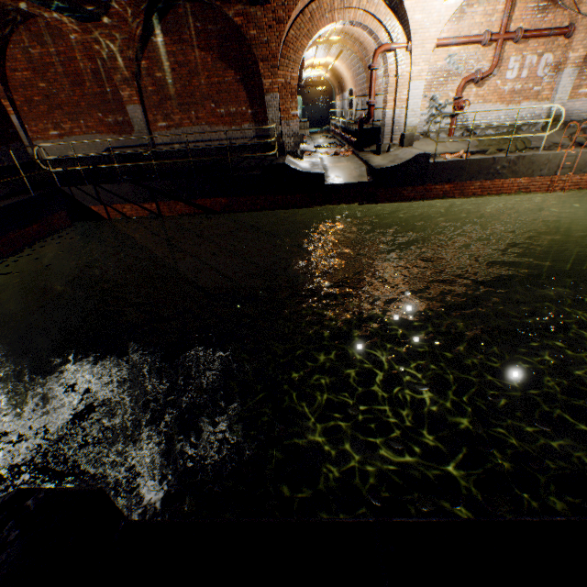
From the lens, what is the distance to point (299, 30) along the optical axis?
942cm

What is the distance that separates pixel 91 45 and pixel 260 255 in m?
8.45

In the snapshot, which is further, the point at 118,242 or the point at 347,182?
the point at 118,242

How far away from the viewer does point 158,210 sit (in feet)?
34.3

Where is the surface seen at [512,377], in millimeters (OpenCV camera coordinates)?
(6411, 2460, 8602)

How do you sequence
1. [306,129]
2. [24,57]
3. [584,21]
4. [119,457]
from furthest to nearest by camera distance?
[306,129], [24,57], [584,21], [119,457]

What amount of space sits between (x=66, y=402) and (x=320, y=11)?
552 inches

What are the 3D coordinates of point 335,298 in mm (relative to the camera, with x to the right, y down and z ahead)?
(1637, 198, 11516)

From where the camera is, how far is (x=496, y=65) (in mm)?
9789

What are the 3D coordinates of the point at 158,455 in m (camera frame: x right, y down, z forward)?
(-3.36, 4.02, 7.29)

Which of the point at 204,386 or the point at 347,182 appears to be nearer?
the point at 204,386

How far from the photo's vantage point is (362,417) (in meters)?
7.82

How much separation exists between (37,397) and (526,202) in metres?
16.4

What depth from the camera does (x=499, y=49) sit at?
950cm

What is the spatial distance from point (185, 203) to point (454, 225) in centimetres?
957

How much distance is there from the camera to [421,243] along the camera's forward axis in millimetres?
10906

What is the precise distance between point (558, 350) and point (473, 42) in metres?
10.2

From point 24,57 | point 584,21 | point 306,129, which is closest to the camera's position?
point 584,21

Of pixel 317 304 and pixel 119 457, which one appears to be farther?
pixel 317 304

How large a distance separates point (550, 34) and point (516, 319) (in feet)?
30.2

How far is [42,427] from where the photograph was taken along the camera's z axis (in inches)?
302

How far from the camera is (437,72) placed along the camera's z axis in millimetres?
10016

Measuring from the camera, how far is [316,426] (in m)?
7.68
